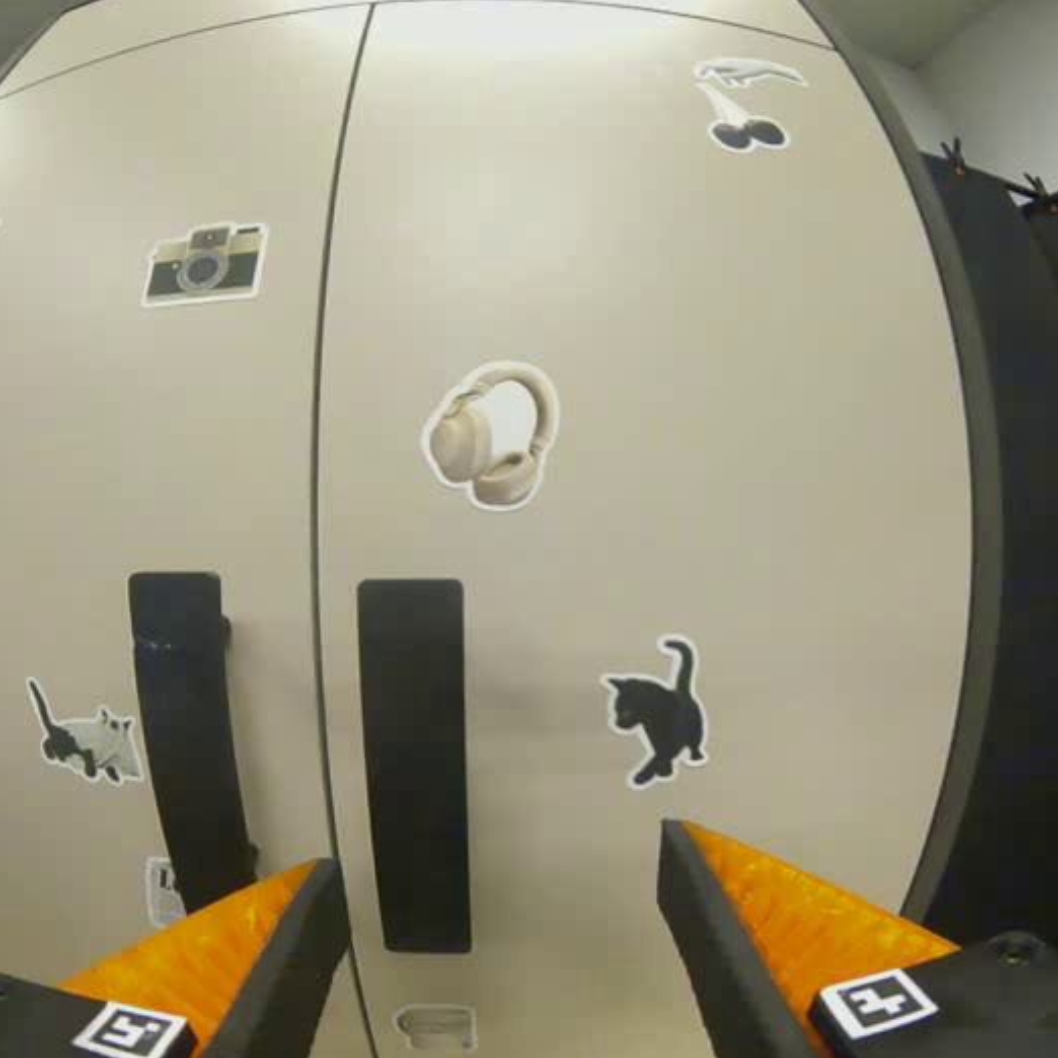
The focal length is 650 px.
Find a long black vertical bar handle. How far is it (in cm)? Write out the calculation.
Pixel: (416, 763)
Endpoints: (366, 767), (467, 765)
Span in pixels = √((467 - 366)² + (767 - 765)²) = 101 px
Physical span ≈ 3.1 cm
Distance from the camera = focal length × physical span / span in pixels = 650 × 3.1 / 101 = 20.0 cm
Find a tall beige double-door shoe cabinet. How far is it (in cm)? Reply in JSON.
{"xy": [438, 503], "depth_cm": 21.9}
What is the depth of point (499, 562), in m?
0.220
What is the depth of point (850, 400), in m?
0.214
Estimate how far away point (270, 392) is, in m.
0.216
